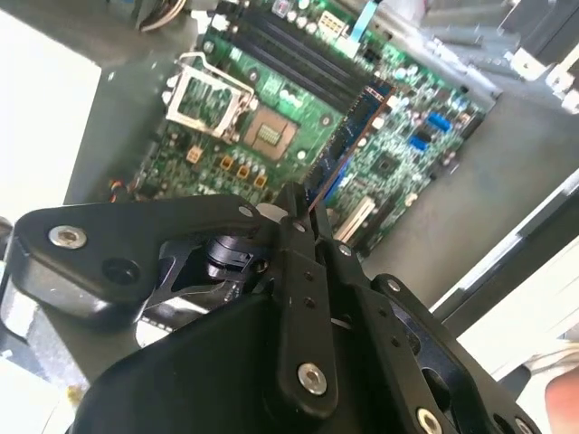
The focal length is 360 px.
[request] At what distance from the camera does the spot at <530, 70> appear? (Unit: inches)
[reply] 6.7 in.
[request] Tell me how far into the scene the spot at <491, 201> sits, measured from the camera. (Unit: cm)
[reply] 26.5 cm.
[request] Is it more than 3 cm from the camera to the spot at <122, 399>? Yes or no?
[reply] Yes.
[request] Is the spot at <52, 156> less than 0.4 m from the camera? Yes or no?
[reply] Yes.
